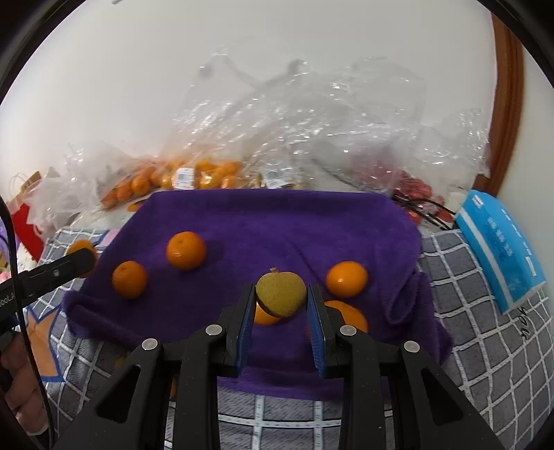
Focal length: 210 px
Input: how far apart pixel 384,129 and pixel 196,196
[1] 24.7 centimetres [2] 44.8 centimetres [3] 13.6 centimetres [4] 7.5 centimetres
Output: [1]
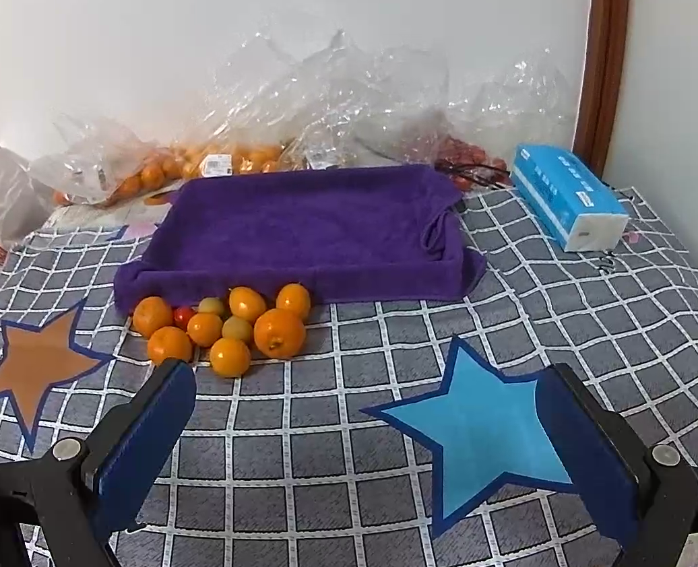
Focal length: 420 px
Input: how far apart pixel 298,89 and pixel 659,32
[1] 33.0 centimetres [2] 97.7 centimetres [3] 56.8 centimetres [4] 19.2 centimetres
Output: [3]
